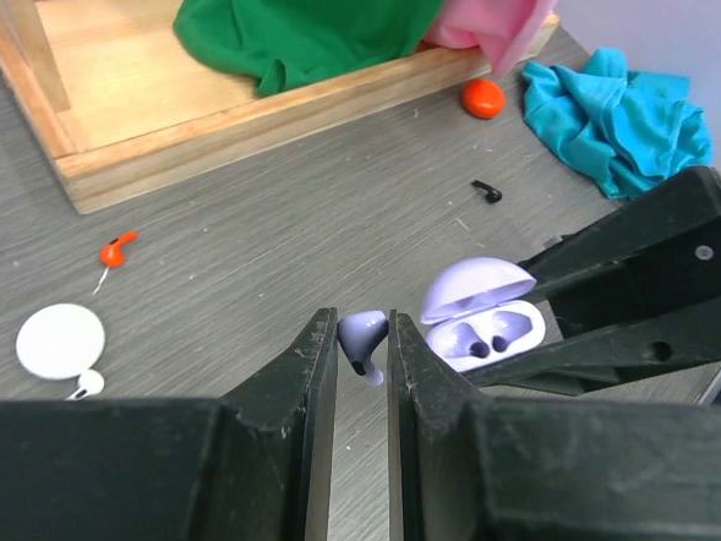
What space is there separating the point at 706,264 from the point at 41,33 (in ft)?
1.360

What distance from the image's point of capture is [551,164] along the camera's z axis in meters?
0.535

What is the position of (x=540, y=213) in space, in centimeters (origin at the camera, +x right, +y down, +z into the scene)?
(18.7, -5.9, 49.6)

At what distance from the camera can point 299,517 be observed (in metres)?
0.067

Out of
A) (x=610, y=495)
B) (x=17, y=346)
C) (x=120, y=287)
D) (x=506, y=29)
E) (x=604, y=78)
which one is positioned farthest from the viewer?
(x=604, y=78)

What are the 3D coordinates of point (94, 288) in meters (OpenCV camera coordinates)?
(-0.188, 0.013, 0.339)

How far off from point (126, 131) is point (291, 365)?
1.222 feet

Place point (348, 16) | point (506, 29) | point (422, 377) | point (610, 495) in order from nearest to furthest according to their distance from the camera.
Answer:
1. point (610, 495)
2. point (422, 377)
3. point (506, 29)
4. point (348, 16)

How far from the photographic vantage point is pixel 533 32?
40.8 cm

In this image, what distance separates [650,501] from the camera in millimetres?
30

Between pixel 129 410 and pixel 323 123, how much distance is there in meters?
0.442

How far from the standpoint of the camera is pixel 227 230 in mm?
388

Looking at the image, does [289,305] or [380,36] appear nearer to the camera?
[289,305]

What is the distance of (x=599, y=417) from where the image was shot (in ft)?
0.111

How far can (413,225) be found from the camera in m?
0.443

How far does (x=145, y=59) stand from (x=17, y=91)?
0.129 meters

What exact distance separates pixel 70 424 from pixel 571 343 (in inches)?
7.52

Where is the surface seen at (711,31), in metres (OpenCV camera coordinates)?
(0.431, -0.293, 0.576)

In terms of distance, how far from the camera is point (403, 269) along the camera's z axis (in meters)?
0.419

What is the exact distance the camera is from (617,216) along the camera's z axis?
193 millimetres

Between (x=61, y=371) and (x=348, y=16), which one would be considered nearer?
(x=61, y=371)

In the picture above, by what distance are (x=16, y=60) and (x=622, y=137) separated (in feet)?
1.805

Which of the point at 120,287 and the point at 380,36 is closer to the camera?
the point at 120,287
